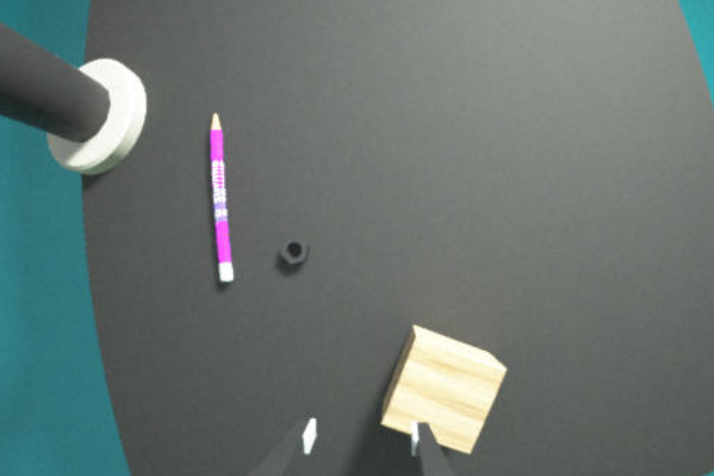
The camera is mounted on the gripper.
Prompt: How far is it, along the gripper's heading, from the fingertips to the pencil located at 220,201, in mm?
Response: 145 millimetres

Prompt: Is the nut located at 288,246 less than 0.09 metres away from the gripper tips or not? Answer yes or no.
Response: No

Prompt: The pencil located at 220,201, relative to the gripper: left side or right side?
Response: Left

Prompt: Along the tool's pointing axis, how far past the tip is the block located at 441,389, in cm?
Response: 9.2 centimetres

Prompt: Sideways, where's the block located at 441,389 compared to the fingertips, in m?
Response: Right 0.036 metres

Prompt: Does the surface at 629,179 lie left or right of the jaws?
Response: Right

